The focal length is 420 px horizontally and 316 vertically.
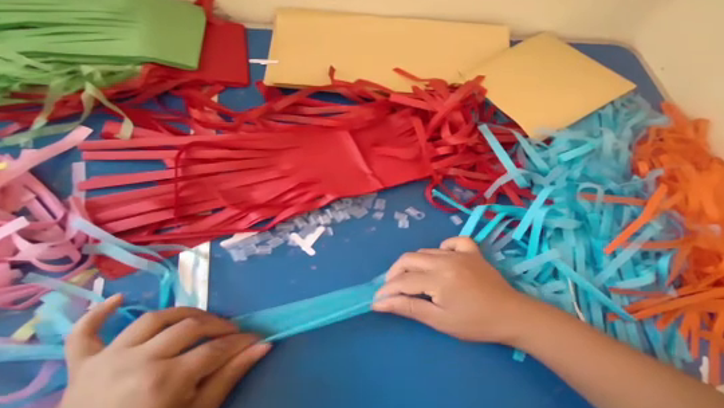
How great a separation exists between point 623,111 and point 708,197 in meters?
0.172

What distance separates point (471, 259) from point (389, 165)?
150 millimetres

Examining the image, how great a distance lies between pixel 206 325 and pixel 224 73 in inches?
12.86

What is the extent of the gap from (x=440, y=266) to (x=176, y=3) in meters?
0.452

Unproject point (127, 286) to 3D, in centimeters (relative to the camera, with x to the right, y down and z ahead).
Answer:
(-17.3, 8.2, 37.9)

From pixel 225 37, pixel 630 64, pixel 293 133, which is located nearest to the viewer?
pixel 293 133

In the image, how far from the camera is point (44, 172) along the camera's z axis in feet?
1.376

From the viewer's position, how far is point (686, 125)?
18.86 inches

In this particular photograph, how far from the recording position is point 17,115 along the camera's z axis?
1.396 feet

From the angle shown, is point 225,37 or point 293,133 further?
point 225,37

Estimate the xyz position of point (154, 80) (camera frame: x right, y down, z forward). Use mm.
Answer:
(-190, -157, 433)

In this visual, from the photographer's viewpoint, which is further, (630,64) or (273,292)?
(630,64)

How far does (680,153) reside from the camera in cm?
44.8

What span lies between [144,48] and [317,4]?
7.98 inches

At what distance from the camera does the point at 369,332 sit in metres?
0.349

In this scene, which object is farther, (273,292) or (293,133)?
(293,133)

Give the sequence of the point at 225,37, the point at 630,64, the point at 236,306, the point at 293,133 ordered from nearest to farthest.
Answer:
the point at 236,306
the point at 293,133
the point at 225,37
the point at 630,64

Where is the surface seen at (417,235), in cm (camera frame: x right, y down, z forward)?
(5.5, 3.9, 40.4)

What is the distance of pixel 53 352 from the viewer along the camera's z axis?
339 millimetres

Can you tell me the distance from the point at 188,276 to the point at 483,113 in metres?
0.355

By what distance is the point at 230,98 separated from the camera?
1.567 feet

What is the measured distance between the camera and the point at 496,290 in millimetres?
328

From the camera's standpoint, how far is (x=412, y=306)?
1.120ft
